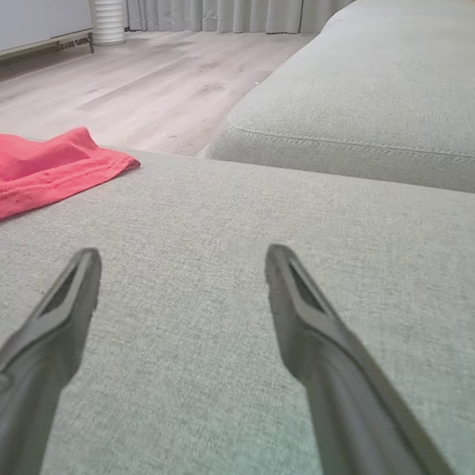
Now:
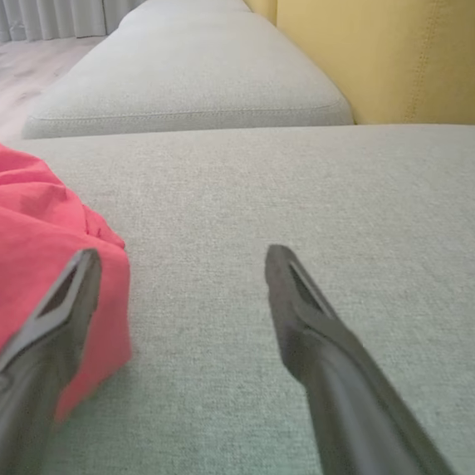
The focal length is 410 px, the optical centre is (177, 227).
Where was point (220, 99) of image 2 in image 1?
out of view
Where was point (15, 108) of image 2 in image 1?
[195, 100]
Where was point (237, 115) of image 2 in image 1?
out of view
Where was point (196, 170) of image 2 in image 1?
out of view
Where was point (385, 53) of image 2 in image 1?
out of view
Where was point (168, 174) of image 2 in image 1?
out of view
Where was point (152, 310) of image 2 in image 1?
out of view
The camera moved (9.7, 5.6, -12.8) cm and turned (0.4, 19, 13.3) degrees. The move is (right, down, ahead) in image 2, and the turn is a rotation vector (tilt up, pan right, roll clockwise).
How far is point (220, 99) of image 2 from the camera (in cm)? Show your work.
Match in image 1: out of view, so can't triangulate
Depth by eye: about 65.5 cm
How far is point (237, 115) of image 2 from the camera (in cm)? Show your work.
Match in image 1: out of view, so can't triangulate
Depth by eye: about 64.3 cm
